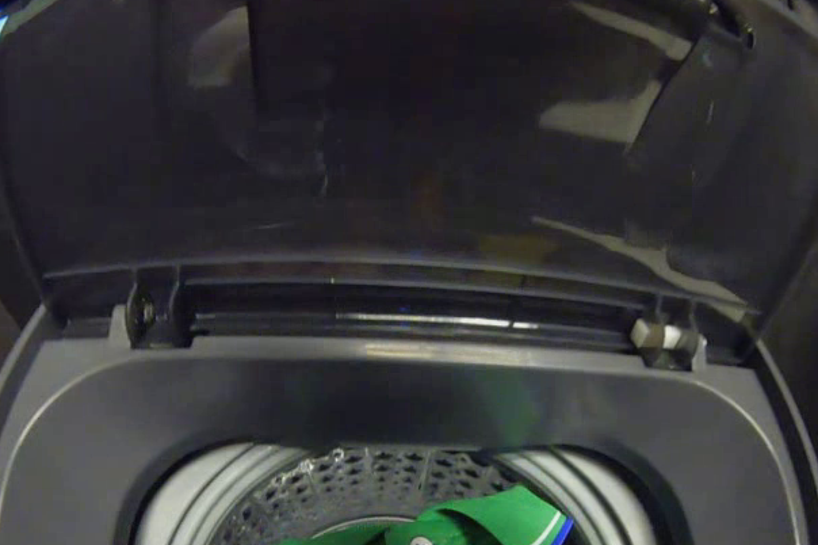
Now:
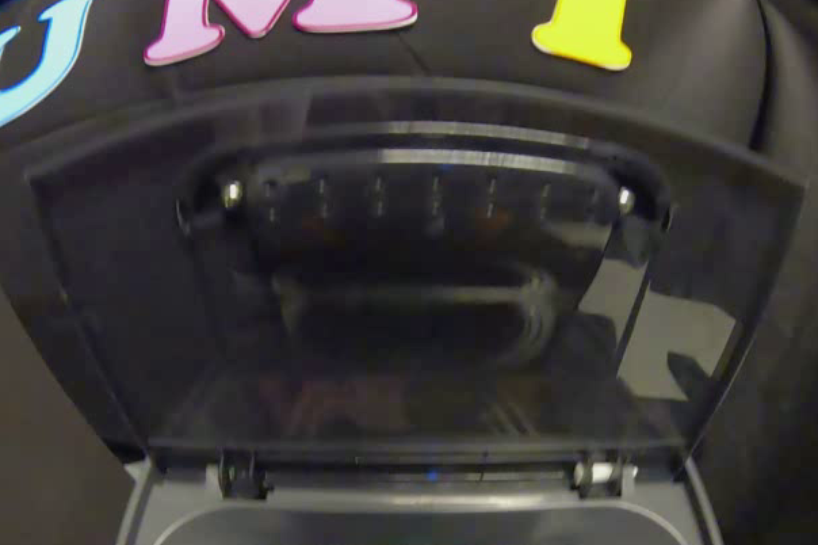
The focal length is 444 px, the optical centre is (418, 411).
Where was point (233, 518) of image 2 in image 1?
[144, 381]
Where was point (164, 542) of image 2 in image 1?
[41, 420]
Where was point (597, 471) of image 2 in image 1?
[665, 332]
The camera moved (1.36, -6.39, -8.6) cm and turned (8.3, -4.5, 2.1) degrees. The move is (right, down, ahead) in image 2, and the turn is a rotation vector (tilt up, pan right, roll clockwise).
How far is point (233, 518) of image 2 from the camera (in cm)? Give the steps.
Same point in image 1: (144, 381)
Lens distortion: too large to triangulate
Depth by eye ≈ 25.3 cm
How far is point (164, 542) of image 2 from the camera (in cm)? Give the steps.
Same point in image 1: (41, 420)
Lens distortion: too large to triangulate
Depth by eye ≈ 22.4 cm
